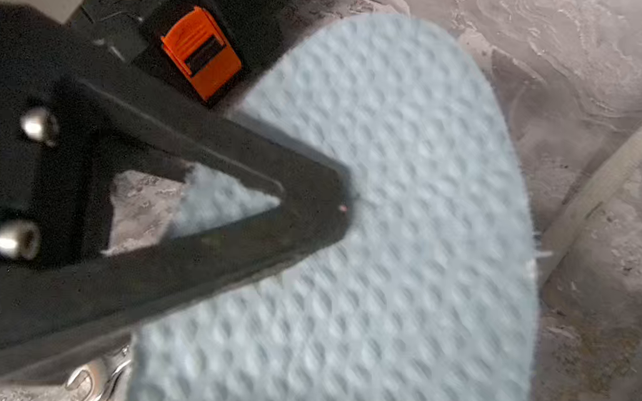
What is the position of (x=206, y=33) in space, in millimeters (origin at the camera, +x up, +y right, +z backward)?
(99, -73, -269)

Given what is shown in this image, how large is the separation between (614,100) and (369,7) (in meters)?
0.167

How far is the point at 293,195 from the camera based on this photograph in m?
0.088

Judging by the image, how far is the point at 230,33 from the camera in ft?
0.912

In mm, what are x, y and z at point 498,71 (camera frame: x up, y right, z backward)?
(70, 103, -244)

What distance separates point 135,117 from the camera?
8.6cm

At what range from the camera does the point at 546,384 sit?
0.169 meters

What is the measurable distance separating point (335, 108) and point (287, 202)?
2.6cm

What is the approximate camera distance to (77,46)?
87 millimetres

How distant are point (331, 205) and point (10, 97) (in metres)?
0.063

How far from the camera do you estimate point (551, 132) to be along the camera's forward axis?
0.217 meters

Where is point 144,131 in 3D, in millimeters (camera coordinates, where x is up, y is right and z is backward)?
(13, -37, -88)

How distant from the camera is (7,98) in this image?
7.8 centimetres

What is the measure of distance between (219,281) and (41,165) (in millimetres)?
39

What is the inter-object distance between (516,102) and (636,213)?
7.8 cm

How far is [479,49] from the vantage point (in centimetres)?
25.5

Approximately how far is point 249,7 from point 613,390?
10.76 inches

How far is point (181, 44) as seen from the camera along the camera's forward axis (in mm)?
264
